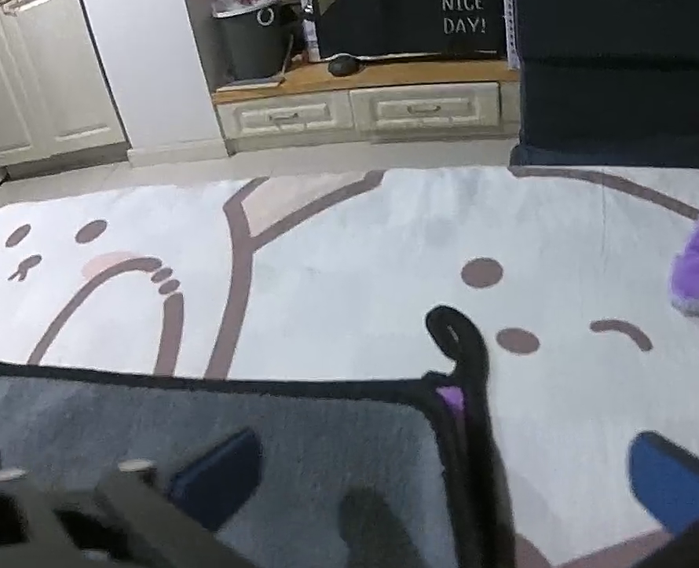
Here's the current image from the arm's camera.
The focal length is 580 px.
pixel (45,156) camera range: 236.3 centimetres.
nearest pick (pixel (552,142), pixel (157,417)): Pixel (157,417).
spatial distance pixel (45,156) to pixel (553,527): 271.9 centimetres.
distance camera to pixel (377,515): 17.6 centimetres.
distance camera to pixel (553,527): 17.0 centimetres.
